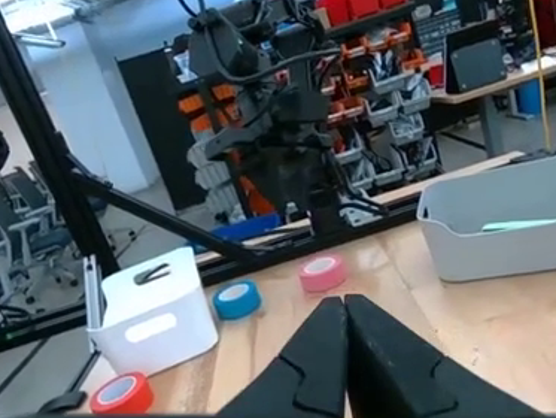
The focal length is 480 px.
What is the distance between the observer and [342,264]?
0.63m

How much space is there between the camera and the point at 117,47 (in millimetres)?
5017

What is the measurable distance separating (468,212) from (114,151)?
495.2 centimetres

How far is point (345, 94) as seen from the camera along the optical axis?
7.704ft

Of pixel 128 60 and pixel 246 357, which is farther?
pixel 128 60

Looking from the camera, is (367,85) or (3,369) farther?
(3,369)

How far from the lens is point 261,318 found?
60.4 cm

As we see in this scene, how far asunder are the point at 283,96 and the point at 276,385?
0.53m

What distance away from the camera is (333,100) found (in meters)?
2.39

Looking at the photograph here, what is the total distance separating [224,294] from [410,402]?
600mm

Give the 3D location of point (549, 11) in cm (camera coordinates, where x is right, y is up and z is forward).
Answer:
(253.9, 184.5, 447.6)

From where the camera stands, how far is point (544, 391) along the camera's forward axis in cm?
34.2

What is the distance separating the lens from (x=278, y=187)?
1.950ft

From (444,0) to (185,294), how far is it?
5040 millimetres

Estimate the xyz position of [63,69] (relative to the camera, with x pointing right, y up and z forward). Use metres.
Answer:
(-2.171, 1.406, 5.004)

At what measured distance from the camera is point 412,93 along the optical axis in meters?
2.29

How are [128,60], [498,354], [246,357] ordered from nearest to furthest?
[498,354], [246,357], [128,60]

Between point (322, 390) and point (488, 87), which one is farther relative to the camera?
point (488, 87)

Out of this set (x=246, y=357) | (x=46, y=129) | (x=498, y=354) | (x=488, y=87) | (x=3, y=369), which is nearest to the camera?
(x=498, y=354)

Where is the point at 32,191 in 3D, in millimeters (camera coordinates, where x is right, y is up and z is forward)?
(-2188, 148, 4362)

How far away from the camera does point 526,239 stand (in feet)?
1.58

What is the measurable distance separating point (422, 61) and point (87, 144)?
3.86m

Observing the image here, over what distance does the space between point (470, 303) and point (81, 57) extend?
5.27 meters
